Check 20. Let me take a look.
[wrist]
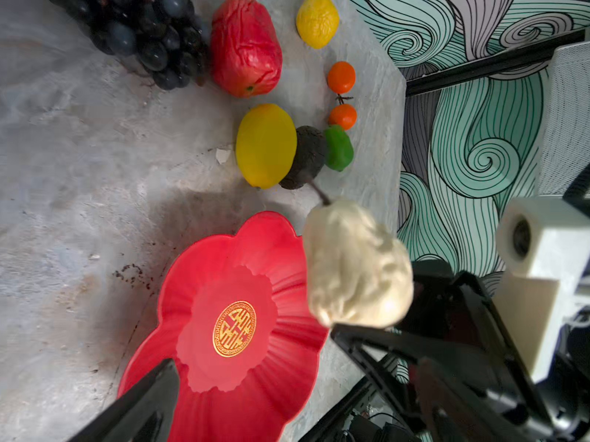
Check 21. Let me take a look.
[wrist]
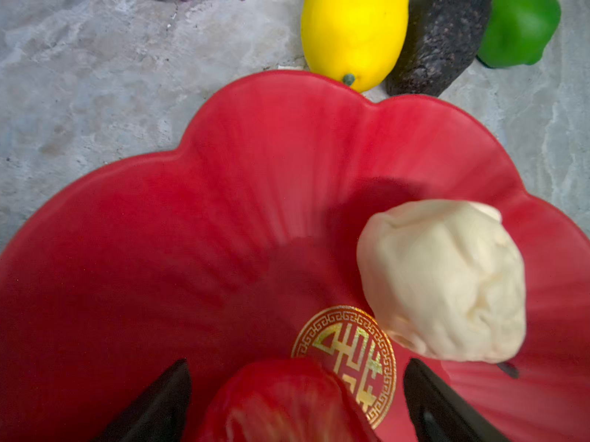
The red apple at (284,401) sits 6.9 centimetres from the camera.
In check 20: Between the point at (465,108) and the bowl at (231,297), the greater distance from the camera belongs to the point at (465,108).
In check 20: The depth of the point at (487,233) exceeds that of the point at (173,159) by 38.8 centimetres.
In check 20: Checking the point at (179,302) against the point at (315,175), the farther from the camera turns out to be the point at (315,175).
